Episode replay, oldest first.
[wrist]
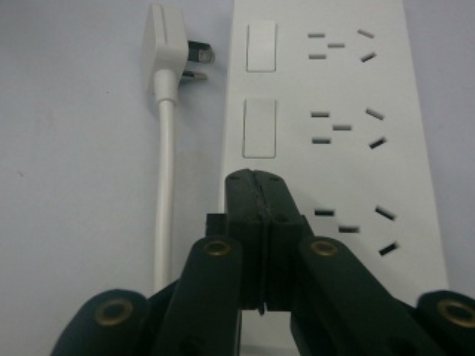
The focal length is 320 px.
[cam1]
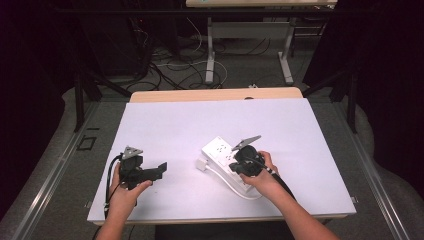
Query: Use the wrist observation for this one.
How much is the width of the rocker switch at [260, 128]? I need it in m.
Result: 0.013
